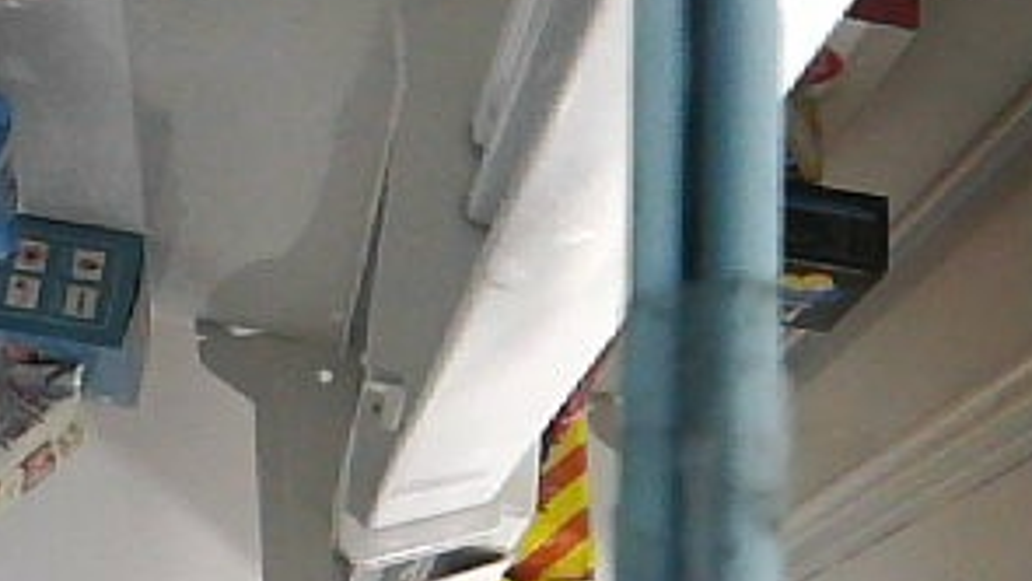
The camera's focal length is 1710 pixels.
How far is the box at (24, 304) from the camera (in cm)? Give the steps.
Physical size: about 9.6 cm
Edge pixels: (17, 361), (36, 218)
Apparent size = sqrt((36 - 17)^2 + (361 - 218)^2) = 144 px
Distance = focal length * physical size / apparent size = 1710 * 9.6 / 144 = 114.0 cm
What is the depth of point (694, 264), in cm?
9.3
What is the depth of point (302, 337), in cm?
129.7
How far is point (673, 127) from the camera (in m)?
0.094
